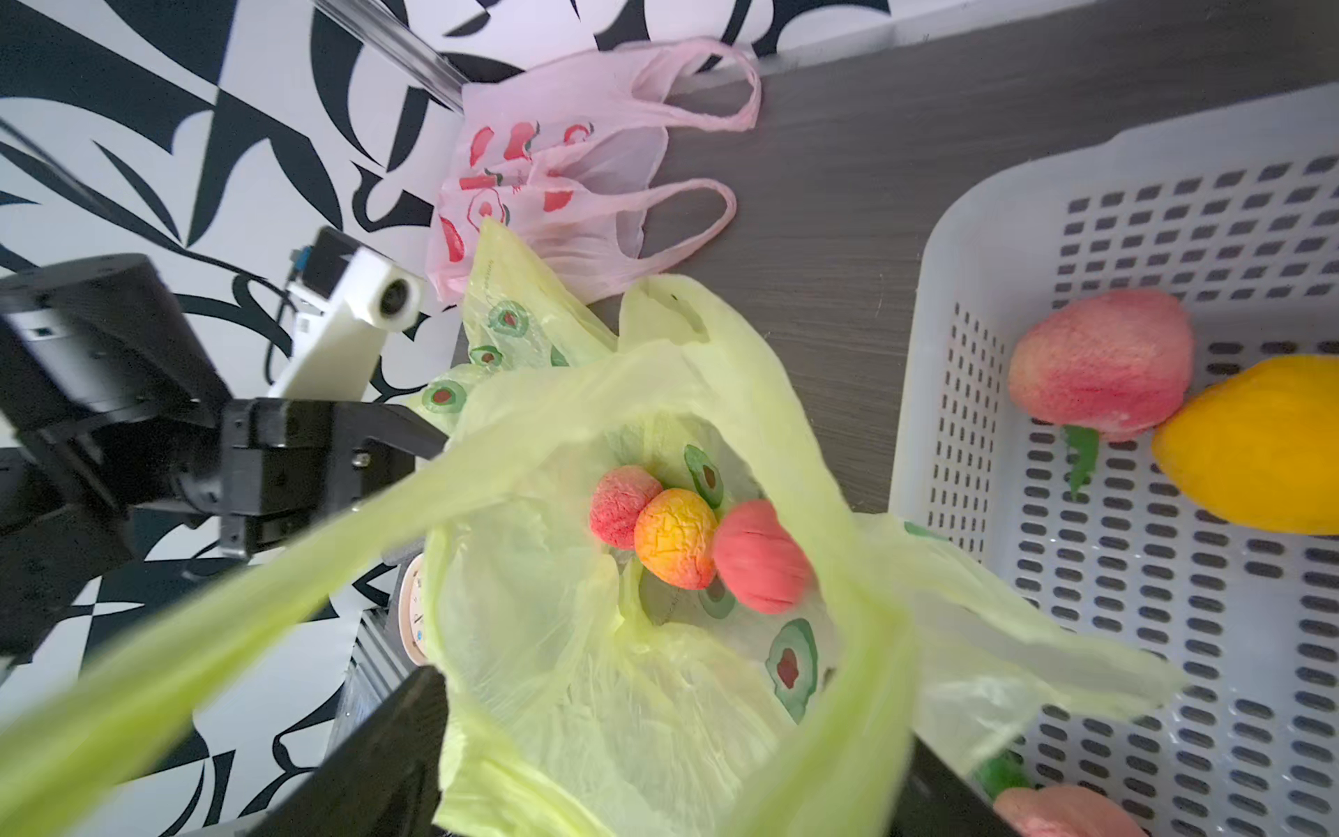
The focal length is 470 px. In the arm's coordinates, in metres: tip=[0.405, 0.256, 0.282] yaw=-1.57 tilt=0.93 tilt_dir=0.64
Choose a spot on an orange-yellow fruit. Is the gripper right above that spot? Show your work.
Orange-yellow fruit: at (678, 535)
Spot straight below the gripper: (907, 594)
Offset right in the picture ~ -0.105 m
Offset up in the picture ~ 0.032 m
Picture right, in the arm's axes = (cos(yaw), sin(yaw)) = (cos(-1.57), sin(-1.57)) = (0.001, -1.000)
Picture up, in the arm's axes = (-sin(yaw), cos(yaw)) = (1.000, 0.001)
Move = offset right * picture right + offset up * picture up = -0.105 * (0.001, -1.000) + 0.032 * (1.000, 0.001) = (0.032, 0.105) m
Target = tip + move = (0.405, 0.256) + (0.032, 0.105) = (0.437, 0.361) m
Length of the move = sqrt(0.032**2 + 0.105**2) = 0.110 m
Lined up (within 0.02 m)? 0.110 >= 0.02, so no
